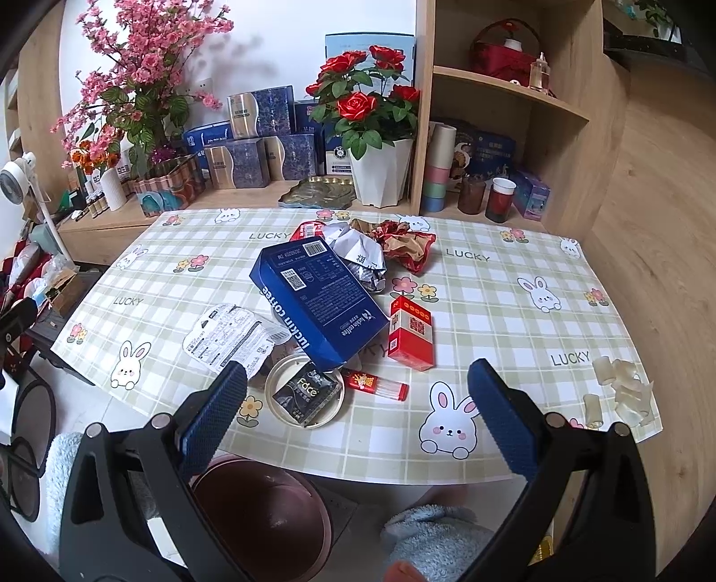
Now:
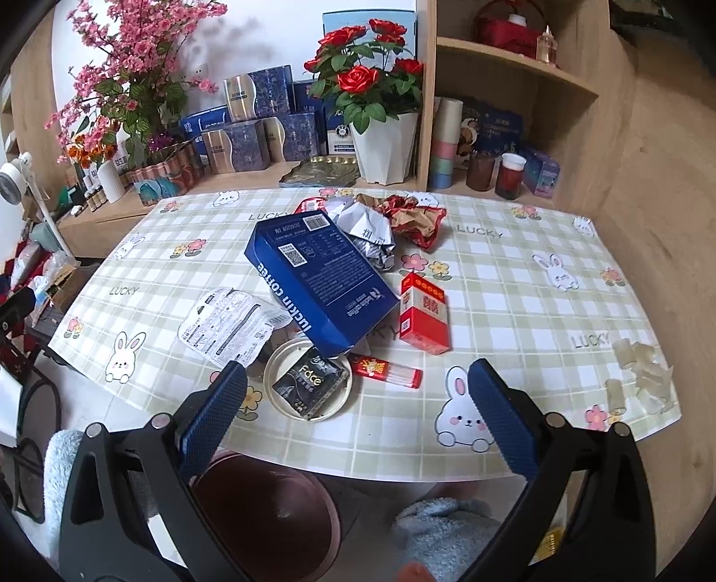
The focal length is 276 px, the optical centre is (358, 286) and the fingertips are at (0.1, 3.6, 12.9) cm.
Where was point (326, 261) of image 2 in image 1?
[324, 285]
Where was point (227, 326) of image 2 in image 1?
[230, 340]
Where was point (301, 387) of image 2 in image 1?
[299, 397]
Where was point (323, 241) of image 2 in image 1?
[321, 266]
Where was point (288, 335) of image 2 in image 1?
[287, 350]
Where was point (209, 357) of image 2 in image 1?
[213, 369]
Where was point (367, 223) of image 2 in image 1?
[361, 249]
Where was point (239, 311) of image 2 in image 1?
[242, 327]
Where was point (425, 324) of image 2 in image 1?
[411, 343]
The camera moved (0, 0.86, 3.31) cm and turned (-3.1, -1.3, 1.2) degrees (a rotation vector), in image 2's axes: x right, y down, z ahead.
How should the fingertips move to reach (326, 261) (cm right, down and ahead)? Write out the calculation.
Match in image 1: (324, 285)
Lens distortion: small
With the camera's turn undone = (324, 285) rotated by (3.1, 1.3, -1.2) degrees = (330, 271)
Disparity in y = 271 - 261 = 10 px
Pixels from centre = 271 - 286 = -15 px
Depth = (focal length · move down - pixels from centre · move ahead) / disparity = (276 · 0.86 - (-15) · 3.31) / 10 = (237.36 - (-49.65)) / 10 = 287.01 / 10 = 28.7 cm
Right of the camera = (x - centre x) · depth / focal length = (326 - 358) · 28.7 / 276 = -3.3 cm
Down from the camera = (y - centre y) · depth / focal length = (261 - 286) · 28.7 / 276 = -2.6 cm
From the fingertips = (right, down, depth) - fingertips = (-3.3, -2.6, 28.7) - (0.1, 3.6, 12.9) = (-3.4, -6.2, 15.8) cm
Is that point where the fingertips would close? no
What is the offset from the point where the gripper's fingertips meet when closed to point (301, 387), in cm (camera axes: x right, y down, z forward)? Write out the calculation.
Match in image 1: (299, 397)
Lens distortion: small
With the camera's turn undone = (299, 397) rotated by (3.1, 1.3, -1.2) degrees = (309, 381)
Disparity in x = 309 - 301 = 8 px, too small to triangulate
Depth by eye ≈ 25.7 cm
Right of the camera ≈ -5.6 cm
Down from the camera ≈ 9.9 cm
From the fingertips = (right, down, depth) - fingertips = (-5.6, 9.9, 25.7) - (0.1, 3.6, 12.9) = (-5.7, 6.3, 12.8) cm
Is that point where the fingertips would close? no
